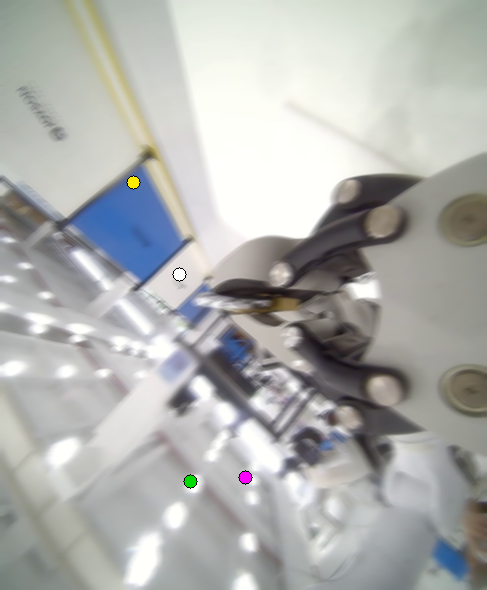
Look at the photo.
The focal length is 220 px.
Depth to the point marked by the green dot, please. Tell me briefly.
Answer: Maybe 14.8 ft.
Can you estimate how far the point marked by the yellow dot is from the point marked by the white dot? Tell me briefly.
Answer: About 5.5 ft apart.
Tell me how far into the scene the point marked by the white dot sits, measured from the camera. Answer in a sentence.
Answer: It's 12.3 ft away.
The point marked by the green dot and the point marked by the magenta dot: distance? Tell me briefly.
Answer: Roughly 6.0 ft in a straight line.
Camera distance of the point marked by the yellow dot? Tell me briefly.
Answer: 7.6 ft from the camera.
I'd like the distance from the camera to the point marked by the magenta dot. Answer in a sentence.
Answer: It's about 18.4 ft away.
